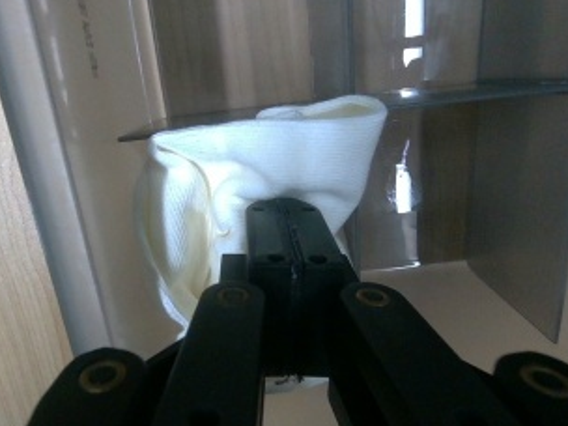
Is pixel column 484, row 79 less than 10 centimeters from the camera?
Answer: nope
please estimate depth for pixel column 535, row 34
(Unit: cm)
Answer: about 14.6 centimeters
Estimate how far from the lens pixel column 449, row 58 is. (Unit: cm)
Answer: about 14.7 centimeters
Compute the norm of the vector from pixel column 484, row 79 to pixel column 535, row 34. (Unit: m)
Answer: about 0.020 meters
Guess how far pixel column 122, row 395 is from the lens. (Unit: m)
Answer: about 0.050 meters
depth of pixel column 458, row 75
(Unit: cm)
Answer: about 14.9 centimeters
